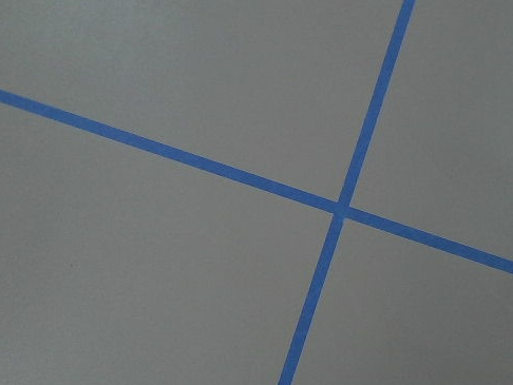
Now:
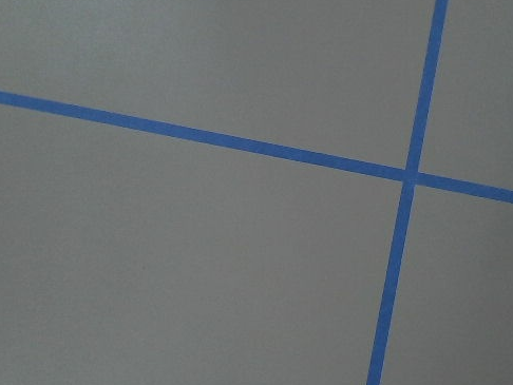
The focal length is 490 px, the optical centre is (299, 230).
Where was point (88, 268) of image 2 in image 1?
[18, 257]
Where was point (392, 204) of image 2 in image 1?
[320, 233]
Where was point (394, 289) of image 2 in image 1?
[311, 315]
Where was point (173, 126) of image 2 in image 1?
[120, 131]
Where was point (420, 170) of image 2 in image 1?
[351, 205]
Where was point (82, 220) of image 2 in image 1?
[19, 210]
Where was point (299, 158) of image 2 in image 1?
[237, 178]
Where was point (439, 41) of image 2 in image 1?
[385, 86]
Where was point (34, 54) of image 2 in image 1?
out of view
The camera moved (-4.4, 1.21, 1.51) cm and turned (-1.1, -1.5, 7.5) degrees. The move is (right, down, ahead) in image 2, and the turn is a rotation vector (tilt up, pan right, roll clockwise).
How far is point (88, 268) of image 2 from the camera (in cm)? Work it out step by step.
Match in image 1: (18, 257)
Lens distortion: small
With the camera's turn undone = (18, 257) rotated by (1.1, 1.5, -7.5) degrees = (40, 282)
Disparity in x = 40 - 88 = -48 px
Pixels from centre = 40 - 299 = -259 px
Depth = (focal length * move right - pixels from centre * move ahead) / disparity = (490 * (-4.4) - (-259) * 1.51) / (-48) = (-2156 - (-391.09)) / (-48) = -1764.91 / (-48) = 36.8 cm
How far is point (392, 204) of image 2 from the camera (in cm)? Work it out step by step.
Match in image 1: (320, 233)
Lens distortion: small
With the camera's turn undone = (320, 233) rotated by (1.1, 1.5, -7.5) degrees = (332, 220)
Disparity in x = 332 - 392 = -60 px
Pixels from centre = 332 - 299 = 33 px
Depth = (focal length * move right - pixels from centre * move ahead) / disparity = (490 * (-4.4) - 33 * 1.51) / (-60) = (-2156 - 49.83) / (-60) = -2205.83 / (-60) = 36.8 cm
